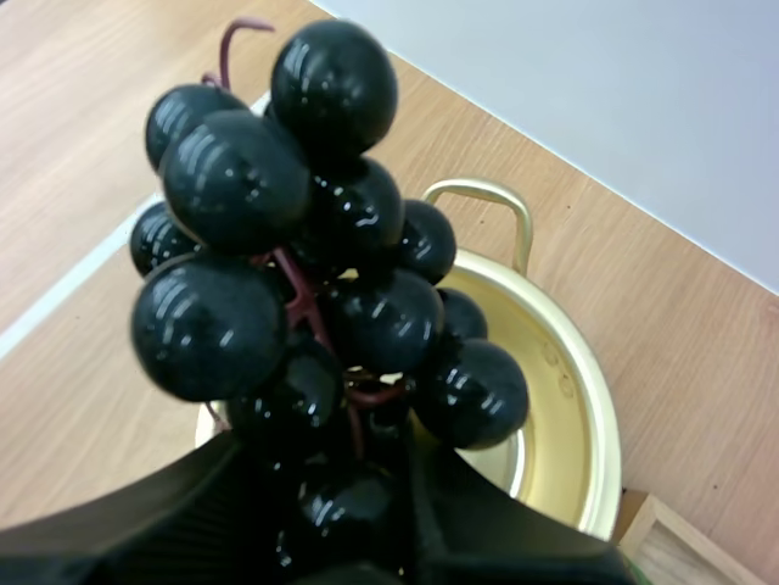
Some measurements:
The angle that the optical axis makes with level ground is 71 degrees.
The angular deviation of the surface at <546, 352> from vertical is 41 degrees.
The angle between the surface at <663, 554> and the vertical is 84 degrees.
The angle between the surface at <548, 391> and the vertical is 54 degrees.
